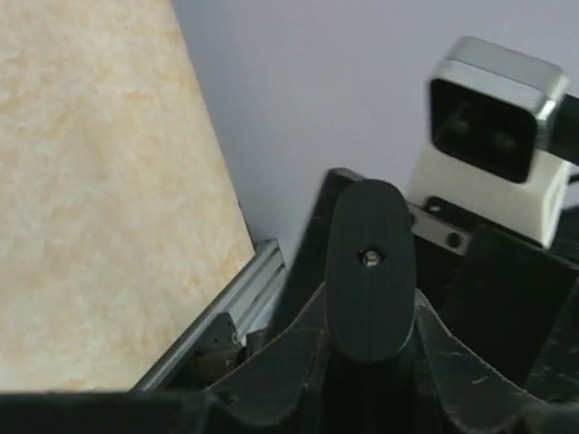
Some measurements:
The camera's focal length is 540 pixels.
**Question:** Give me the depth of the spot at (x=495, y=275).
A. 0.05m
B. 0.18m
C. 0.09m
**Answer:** B

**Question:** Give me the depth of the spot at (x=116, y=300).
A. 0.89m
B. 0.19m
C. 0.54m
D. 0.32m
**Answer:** C

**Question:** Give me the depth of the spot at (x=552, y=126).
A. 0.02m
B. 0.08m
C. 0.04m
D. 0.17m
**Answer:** D

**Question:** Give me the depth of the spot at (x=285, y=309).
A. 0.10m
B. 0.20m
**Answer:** B

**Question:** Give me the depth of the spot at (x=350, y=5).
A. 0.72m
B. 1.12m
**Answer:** A

